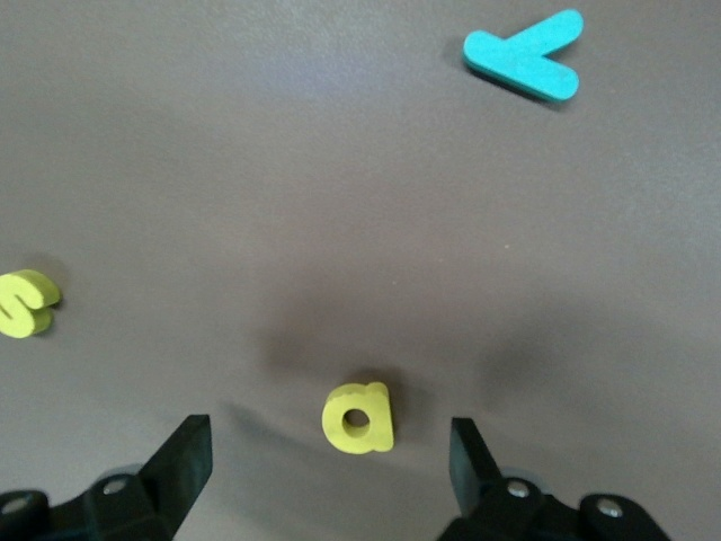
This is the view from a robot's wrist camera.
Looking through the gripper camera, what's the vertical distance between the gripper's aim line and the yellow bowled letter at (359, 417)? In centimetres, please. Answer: 0.6 up
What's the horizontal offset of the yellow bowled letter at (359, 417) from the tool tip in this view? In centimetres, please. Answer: 1.0 right
